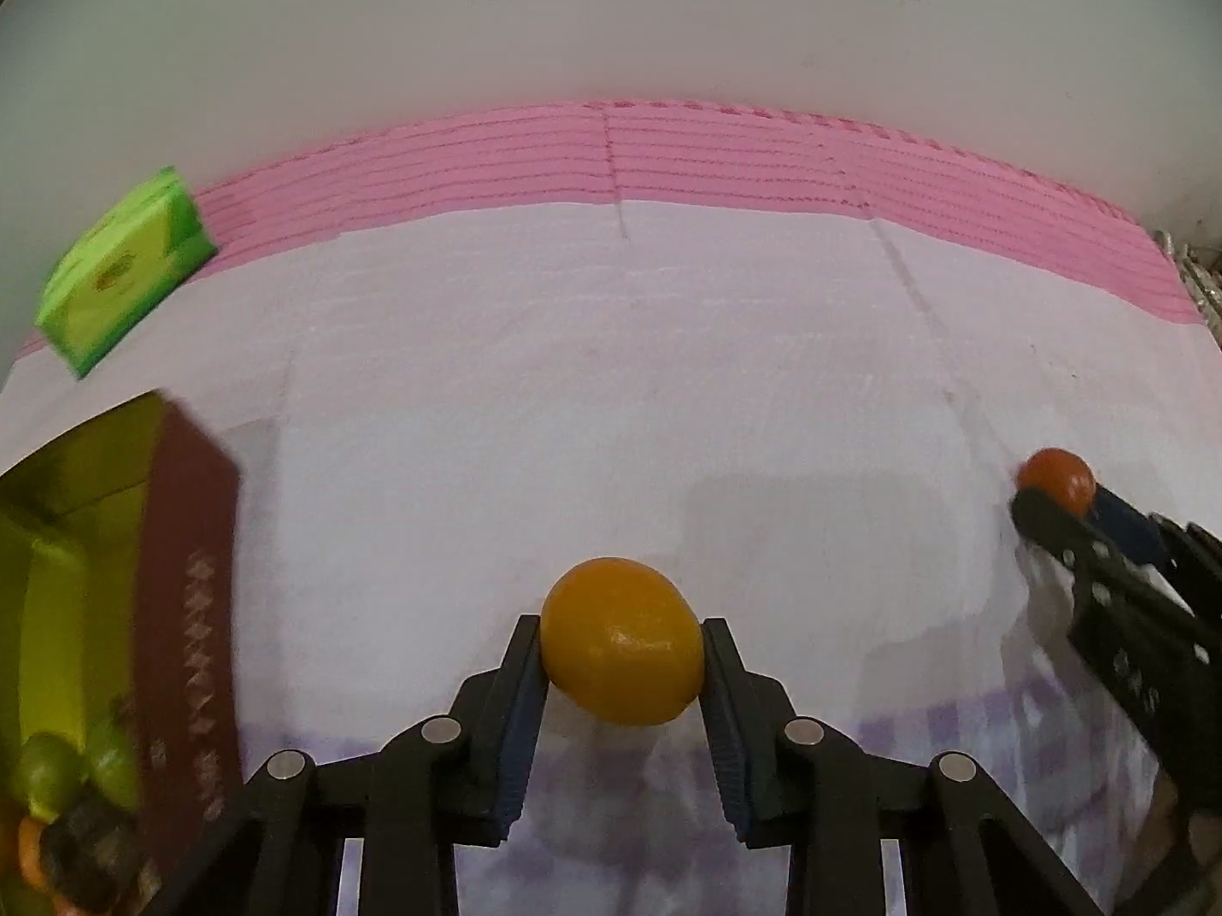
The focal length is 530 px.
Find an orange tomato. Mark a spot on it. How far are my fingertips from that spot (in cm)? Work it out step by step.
Where the fingertips would meet: pixel (617, 627), depth ≈ 13.1 cm
Orange tomato: pixel (619, 633), depth ≈ 10.0 cm
Ahead = object depth − fingertip depth = 10.0 − 13.1 = -3.1 cm
Right of the fingertips ≈ 0.0 cm
Down from the fingertips ≈ -0.7 cm
Total distance = √(ahead² + right² + down²) = √((-3.1)² + 0.0² + (-0.7)²) = 3.2 cm
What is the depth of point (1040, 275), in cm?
24.1
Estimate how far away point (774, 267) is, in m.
0.220
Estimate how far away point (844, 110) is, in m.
0.302
